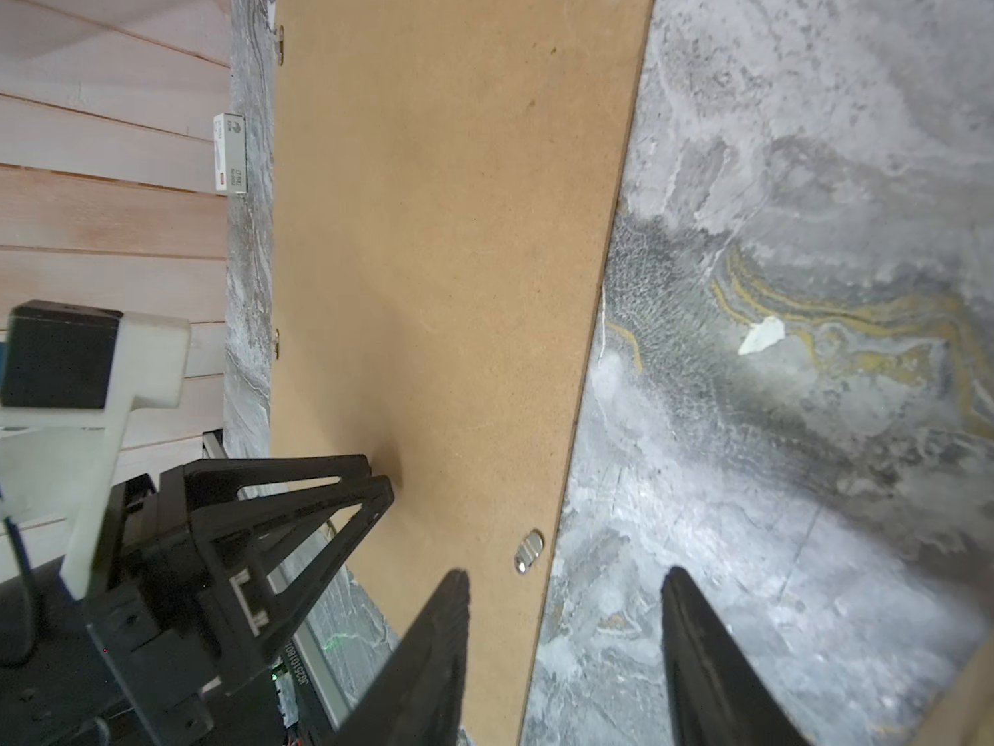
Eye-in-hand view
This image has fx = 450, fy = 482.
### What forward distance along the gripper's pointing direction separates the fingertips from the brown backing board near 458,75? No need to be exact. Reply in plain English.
149 mm from the fingertips.

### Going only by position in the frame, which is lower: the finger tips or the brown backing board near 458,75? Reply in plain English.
In the frame, the finger tips appear lower than the brown backing board near 458,75.

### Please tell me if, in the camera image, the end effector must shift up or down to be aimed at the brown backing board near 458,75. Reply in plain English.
That's a move up.

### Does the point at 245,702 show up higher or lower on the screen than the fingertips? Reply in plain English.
The point at 245,702 is lower in the shot.

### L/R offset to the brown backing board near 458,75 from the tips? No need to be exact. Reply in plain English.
Should be 41 mm to the left.

